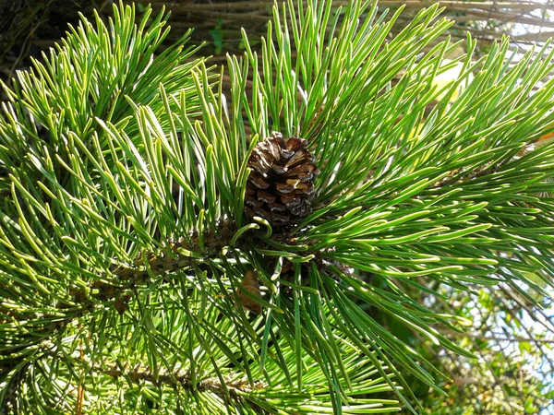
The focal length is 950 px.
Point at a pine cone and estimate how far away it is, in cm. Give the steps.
Pixel: (281, 181)
Endpoints: (274, 226), (288, 138)
Size in pixels = √((288 - 274)² + (226 - 138)²) = 89 px
True size ≈ 5.2 cm
Distance = focal length · true size / size in pixels = 950 · 5.2 / 89 = 55.5 cm
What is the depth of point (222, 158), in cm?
55.0
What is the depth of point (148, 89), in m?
0.730
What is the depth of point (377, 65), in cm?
57.7
